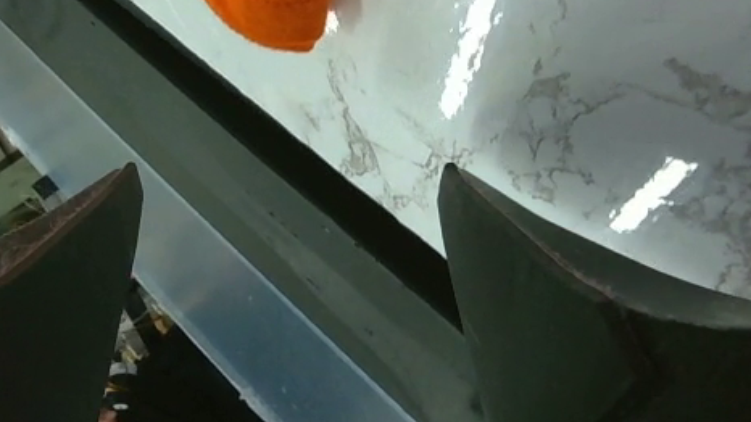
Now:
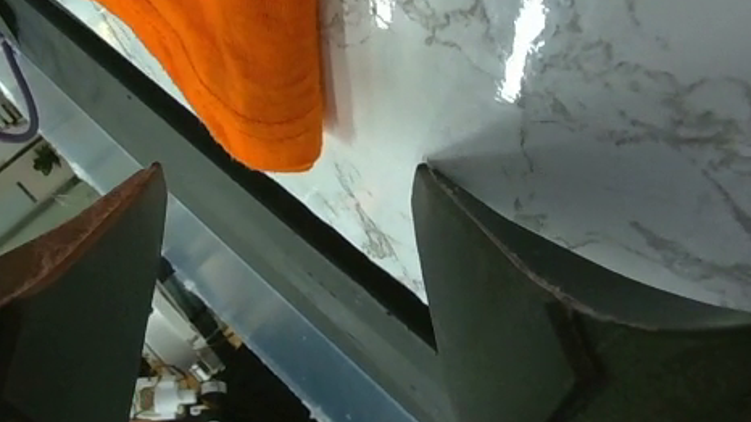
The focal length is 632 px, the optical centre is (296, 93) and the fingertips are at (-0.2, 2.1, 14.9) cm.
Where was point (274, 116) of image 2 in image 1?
out of view
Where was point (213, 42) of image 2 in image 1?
out of view
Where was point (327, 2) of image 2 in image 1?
out of view
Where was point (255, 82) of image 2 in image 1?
out of view
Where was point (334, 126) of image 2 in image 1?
[339, 6]
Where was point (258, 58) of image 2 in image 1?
out of view
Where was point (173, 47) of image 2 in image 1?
out of view
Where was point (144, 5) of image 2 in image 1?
out of view
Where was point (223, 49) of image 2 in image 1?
out of view
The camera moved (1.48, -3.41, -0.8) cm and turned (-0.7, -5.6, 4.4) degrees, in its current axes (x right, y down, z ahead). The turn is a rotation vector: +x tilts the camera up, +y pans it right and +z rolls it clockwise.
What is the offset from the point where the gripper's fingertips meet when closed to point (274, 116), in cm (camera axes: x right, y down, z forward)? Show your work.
In image 1: out of view, so can't triangulate
Estimated depth ≈ 14.7 cm
Right of the camera = (x - centre x) · depth / focal length = (274 - 296) · 14.7 / 632 = -0.5 cm
Down from the camera = (y - centre y) · depth / focal length = (116 - 93) · 14.7 / 632 = 0.5 cm
Offset = (right, down, depth) - fingertips = (-0.5, 0.5, 14.7) - (-0.2, 2.1, 14.9) = (-0.3, -1.6, -0.2) cm
Between the fingers? maybe
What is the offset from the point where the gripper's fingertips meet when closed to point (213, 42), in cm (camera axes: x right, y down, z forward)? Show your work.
In image 1: out of view, so can't triangulate
Estimated depth ≈ 14.7 cm
Right of the camera = (x - centre x) · depth / focal length = (213 - 296) · 14.7 / 632 = -1.9 cm
Down from the camera = (y - centre y) · depth / focal length = (42 - 93) · 14.7 / 632 = -1.2 cm
Offset = (right, down, depth) - fingertips = (-1.9, -1.2, 14.7) - (-0.2, 2.1, 14.9) = (-1.7, -3.3, -0.2) cm
Between the fingers? no
